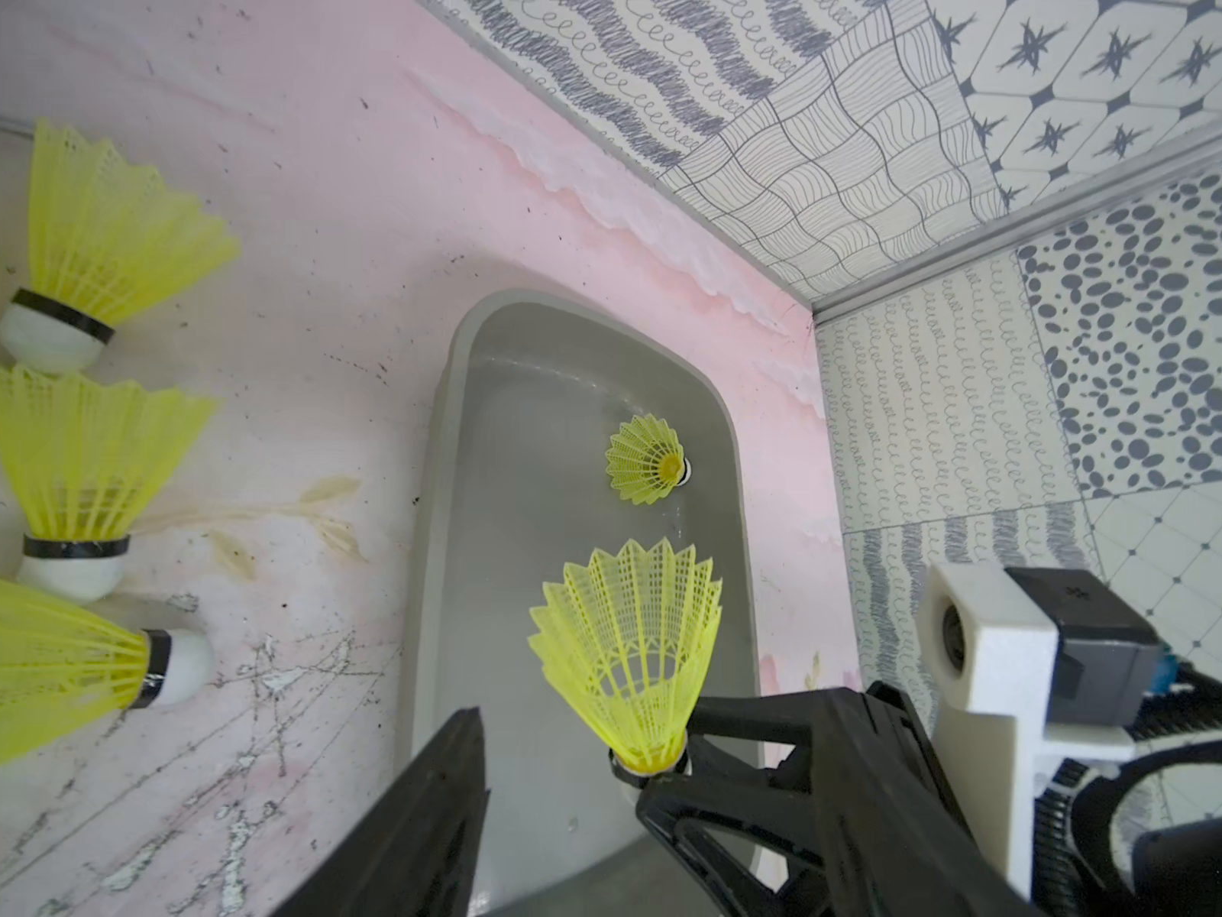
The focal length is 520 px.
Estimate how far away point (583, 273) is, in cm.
43.3
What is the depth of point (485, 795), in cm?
9.7
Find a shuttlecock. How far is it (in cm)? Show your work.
Pixel: (94, 444)
Opposite edges: (61, 595), (92, 382)
Apparent span = sqrt((92 - 61)**2 + (595 - 382)**2) = 215 px
Real span ~ 6.9 cm
Distance = focal length * real span / apparent span = 520 * 6.9 / 215 = 16.7 cm
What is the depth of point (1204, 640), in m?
0.510
